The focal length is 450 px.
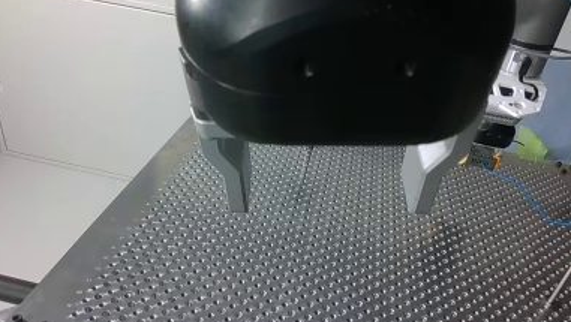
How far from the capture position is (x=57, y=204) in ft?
6.144

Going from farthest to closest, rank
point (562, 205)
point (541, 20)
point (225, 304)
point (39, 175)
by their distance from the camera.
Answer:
point (39, 175) → point (562, 205) → point (541, 20) → point (225, 304)

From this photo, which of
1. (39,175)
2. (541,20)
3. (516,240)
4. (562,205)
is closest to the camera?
(541,20)

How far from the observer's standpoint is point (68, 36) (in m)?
1.739

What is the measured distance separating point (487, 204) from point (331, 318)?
0.416 metres

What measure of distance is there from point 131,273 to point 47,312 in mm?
98

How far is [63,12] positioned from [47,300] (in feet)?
4.828

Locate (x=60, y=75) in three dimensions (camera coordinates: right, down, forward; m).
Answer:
(-0.882, -0.334, 1.832)

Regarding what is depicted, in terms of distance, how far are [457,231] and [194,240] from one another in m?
0.413

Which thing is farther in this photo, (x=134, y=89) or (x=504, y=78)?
(x=134, y=89)

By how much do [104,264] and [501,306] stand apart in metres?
0.514

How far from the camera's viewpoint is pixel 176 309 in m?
0.522

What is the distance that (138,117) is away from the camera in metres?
1.866

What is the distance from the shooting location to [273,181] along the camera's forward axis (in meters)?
0.774

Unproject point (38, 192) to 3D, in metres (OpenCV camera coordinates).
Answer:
(-1.029, 0.132, 1.924)

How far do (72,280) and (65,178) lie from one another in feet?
5.407

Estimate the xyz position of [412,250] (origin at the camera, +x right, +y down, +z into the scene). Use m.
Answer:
(0.188, 0.133, 0.666)

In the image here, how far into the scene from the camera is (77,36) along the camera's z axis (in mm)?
1732

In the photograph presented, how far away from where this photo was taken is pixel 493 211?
78.3 cm

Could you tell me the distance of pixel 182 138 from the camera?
0.856m

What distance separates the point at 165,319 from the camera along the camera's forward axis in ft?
1.665

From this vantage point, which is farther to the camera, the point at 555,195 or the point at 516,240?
the point at 555,195

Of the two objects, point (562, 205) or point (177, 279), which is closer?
point (177, 279)
